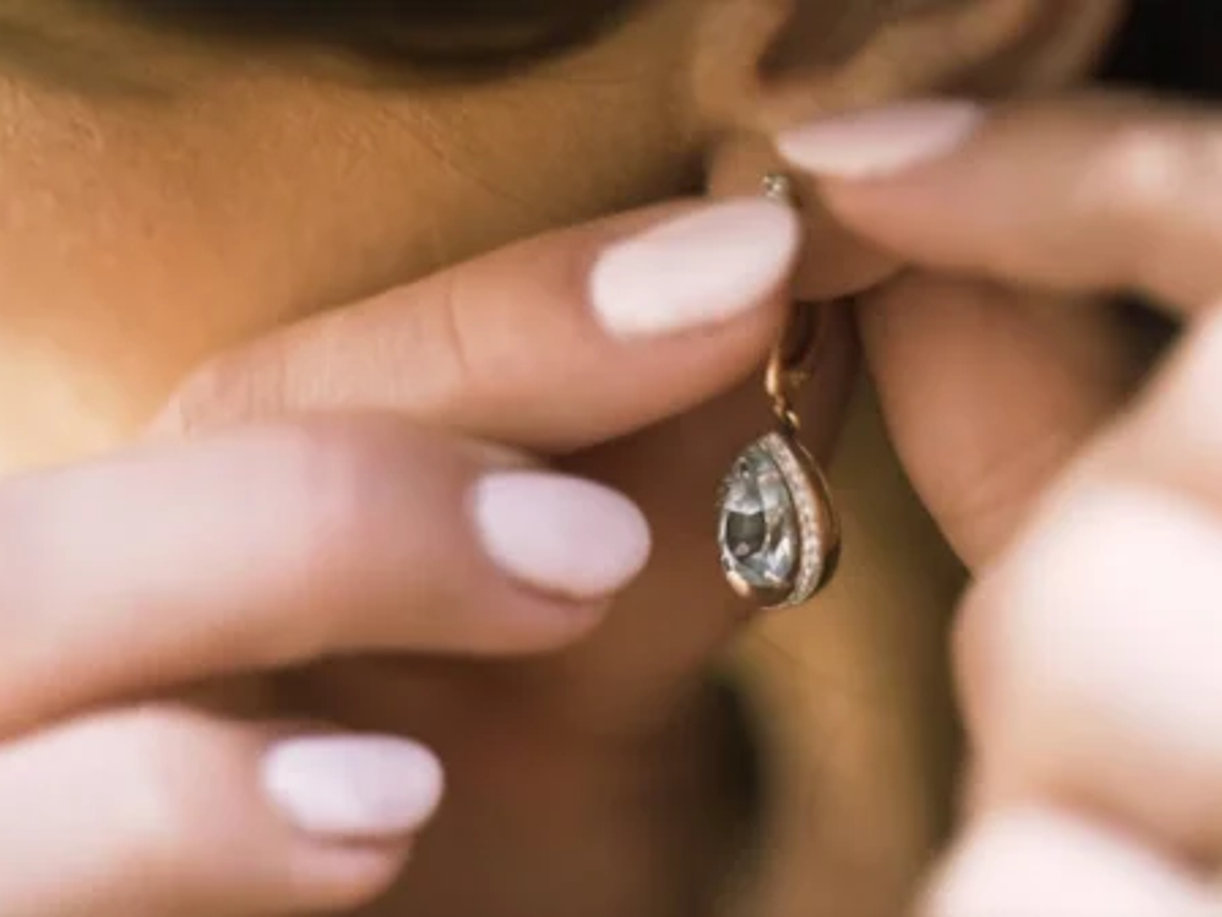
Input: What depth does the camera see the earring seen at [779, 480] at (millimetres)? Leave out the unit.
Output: 163
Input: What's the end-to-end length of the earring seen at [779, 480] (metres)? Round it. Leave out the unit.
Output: 0.03
